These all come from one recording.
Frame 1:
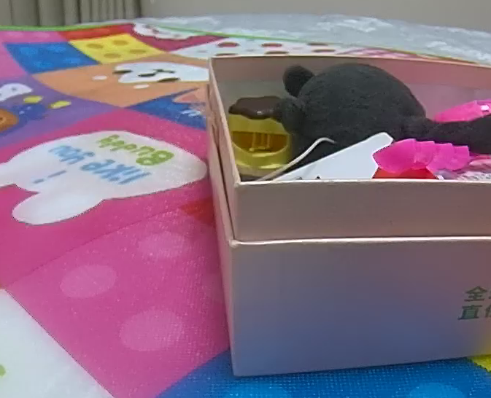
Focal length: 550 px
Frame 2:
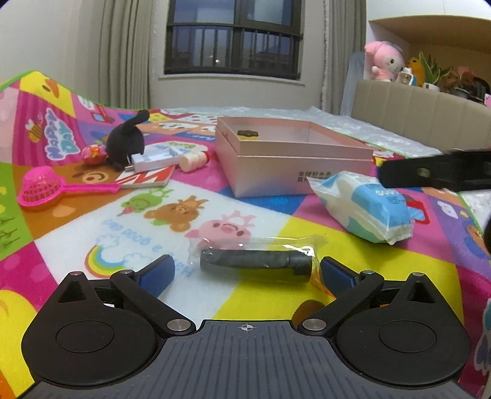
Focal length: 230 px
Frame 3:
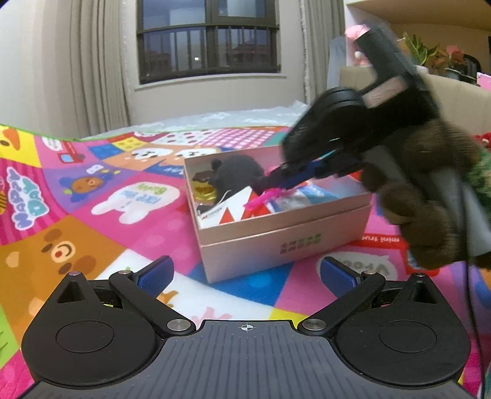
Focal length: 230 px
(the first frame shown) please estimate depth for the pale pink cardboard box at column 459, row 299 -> about 164 mm
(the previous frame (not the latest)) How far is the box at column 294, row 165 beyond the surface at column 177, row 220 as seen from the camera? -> about 46 mm
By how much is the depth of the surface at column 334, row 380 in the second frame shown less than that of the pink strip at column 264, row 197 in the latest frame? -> 217 mm
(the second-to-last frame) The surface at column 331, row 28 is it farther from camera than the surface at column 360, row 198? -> yes
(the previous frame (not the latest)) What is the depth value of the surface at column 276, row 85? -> about 2098 mm
